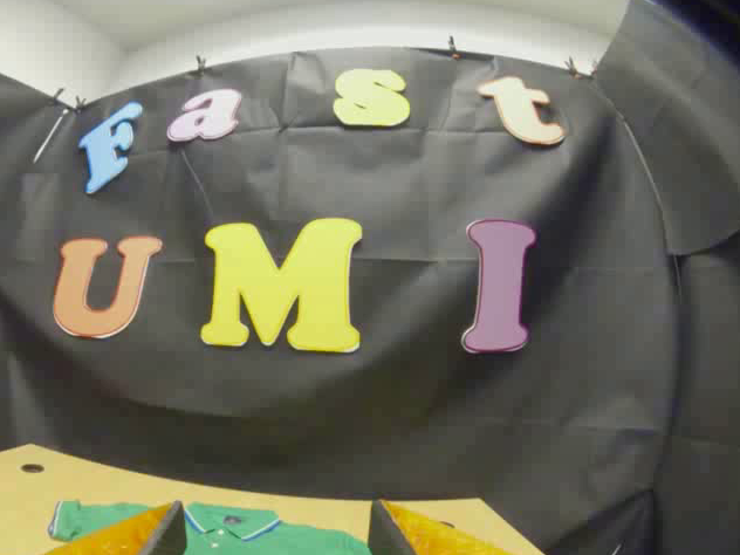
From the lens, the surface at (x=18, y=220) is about 795 mm away.
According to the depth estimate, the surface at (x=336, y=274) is 792 mm from the camera.
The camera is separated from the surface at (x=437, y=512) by 619 mm.
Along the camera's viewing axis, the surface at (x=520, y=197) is 804 mm out.
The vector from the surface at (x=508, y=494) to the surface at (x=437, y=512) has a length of 182 mm.
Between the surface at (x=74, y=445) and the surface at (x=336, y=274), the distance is 851 mm.
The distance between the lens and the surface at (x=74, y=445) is 642 mm.
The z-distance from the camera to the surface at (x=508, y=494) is 663 mm.
